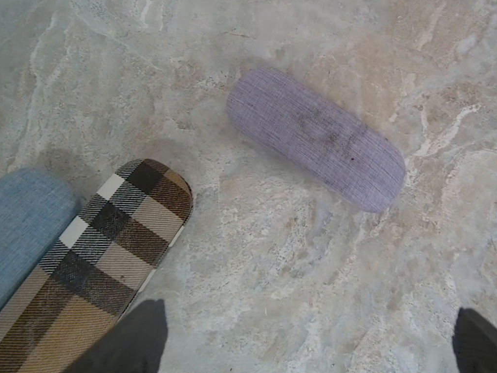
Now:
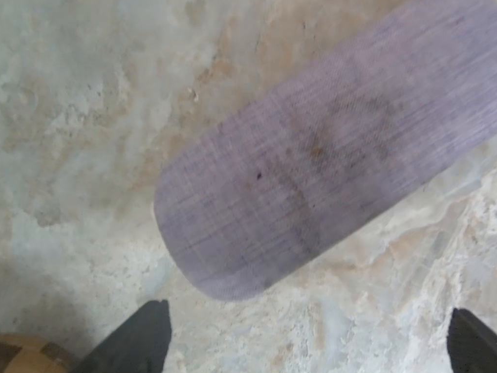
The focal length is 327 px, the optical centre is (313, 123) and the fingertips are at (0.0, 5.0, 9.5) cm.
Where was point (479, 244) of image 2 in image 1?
[400, 189]
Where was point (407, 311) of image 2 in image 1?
[360, 215]
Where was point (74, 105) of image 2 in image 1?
[211, 78]
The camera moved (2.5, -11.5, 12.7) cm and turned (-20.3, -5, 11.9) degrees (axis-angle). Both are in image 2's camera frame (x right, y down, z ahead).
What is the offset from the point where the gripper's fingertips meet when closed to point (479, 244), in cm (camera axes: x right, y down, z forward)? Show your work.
In image 1: (400, 189)
Lens distortion: small
With the camera's turn undone = (400, 189) rotated by (20.3, 5, -11.9) degrees = (432, 50)
Shift in y = 50 − 244 = -194 px
Pixels from centre = 50 − 123 = -73 px
Depth = (focal length × move down − pixels from centre × move ahead) ÷ shift = (327 × (-11.5) − (-73) × 12.7) ÷ (-194) = (-3760.5 − (-927.1)) ÷ (-194) = -2833.4 ÷ (-194) = 14.6 cm
Right of the camera ≈ 7.4 cm
Down from the camera ≈ 5.0 cm
Offset = (right, down, depth) − fingertips = (7.4, 5.0, 14.6) − (0.0, 5.0, 9.5) = (7.4, 0.0, 5.1) cm
Between the fingers? no
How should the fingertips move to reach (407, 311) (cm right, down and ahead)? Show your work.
In image 1: (360, 215)
Lens distortion: small
With the camera's turn undone = (360, 215) rotated by (20.3, 5, -11.9) degrees = (394, 84)
Shift in y = 84 − 311 = -227 px
Pixels from centre = 84 − 123 = -39 px
Depth = (focal length × move down − pixels from centre × move ahead) ÷ shift = (327 × (-11.5) − (-39) × 12.7) ÷ (-227) = (-3760.5 − (-495.3)) ÷ (-227) = -3265.2 ÷ (-227) = 14.4 cm
Right of the camera ≈ 4.2 cm
Down from the camera ≈ 7.7 cm
Offset = (right, down, depth) − fingertips = (4.2, 7.7, 14.4) − (0.0, 5.0, 9.5) = (4.2, 2.7, 4.9) cm
Between the fingers? no
